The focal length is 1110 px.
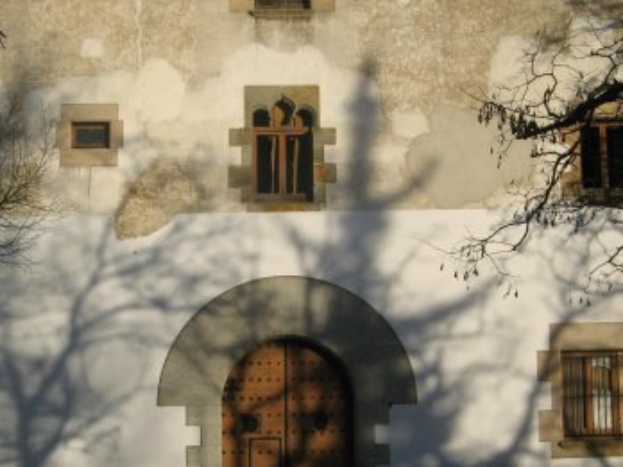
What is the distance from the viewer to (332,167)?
11858mm

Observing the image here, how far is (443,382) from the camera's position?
38.4 feet

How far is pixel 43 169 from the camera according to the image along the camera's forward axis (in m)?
11.6

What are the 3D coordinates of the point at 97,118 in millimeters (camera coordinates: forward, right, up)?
(11747, -2292, 1227)

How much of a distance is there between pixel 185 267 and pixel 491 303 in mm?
3263

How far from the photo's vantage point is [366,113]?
1194 centimetres

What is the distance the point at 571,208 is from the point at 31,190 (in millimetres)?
5744

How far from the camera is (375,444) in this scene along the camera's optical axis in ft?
38.1

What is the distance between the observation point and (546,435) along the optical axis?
463 inches

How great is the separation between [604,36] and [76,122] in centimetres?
586

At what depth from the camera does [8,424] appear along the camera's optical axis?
1135cm

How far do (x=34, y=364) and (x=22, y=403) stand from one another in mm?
421

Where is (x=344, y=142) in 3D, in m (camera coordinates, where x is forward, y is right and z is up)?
(11.92, 0.36, 0.98)

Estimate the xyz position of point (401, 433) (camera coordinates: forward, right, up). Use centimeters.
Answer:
(1164, 94, -210)

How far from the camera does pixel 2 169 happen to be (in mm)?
11595

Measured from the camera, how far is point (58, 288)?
1149 cm

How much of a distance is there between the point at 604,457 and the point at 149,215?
17.8 ft

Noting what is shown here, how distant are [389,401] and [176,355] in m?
2.28
